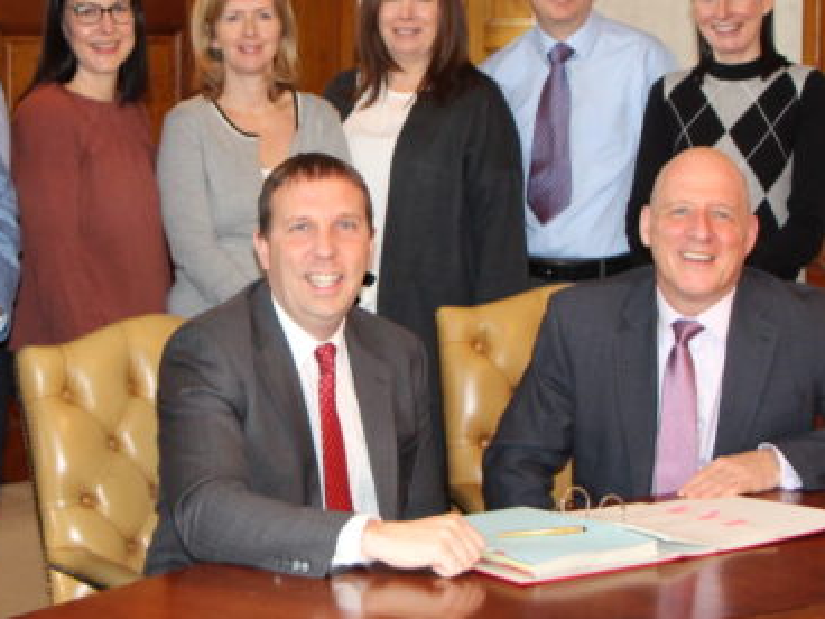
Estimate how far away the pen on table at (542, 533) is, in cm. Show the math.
Endpoints: (498, 535), (585, 529)
Physical size ≈ 12.1 cm
Size in pixels = √((585 − 498)² + (535 − 529)²) = 87 px
Focal length ≈ 1700 px
Distance from the camera = focal length × physical size / size in pixels = 1700 × 12.1 / 87 = 236.4 cm
